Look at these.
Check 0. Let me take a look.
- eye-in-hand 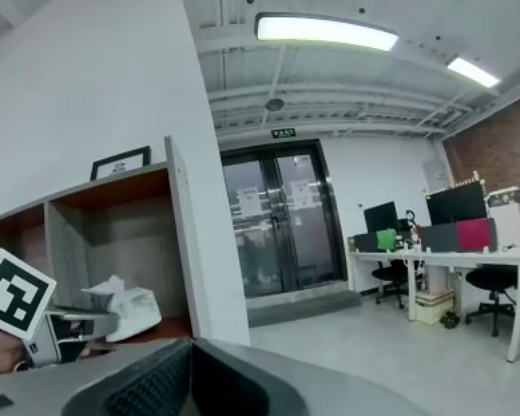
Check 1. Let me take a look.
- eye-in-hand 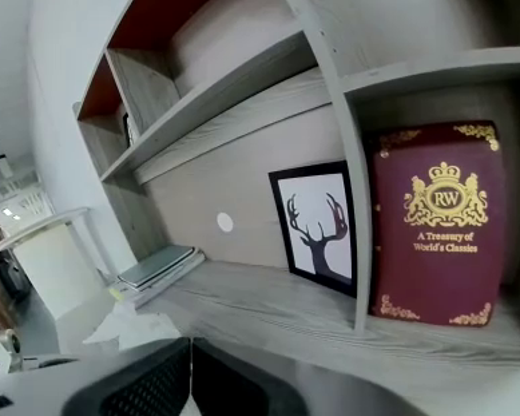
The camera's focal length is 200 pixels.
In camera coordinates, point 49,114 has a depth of 0.94m.
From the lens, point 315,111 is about 0.30m away.
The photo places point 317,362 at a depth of 0.20m.
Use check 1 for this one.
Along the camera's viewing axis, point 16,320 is 1.02m out.
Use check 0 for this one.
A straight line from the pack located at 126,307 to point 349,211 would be 3.27m long.
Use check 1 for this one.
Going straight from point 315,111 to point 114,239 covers 1.22m.
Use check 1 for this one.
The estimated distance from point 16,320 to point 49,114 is 2.51m.
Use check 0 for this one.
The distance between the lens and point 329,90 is 2.43m.
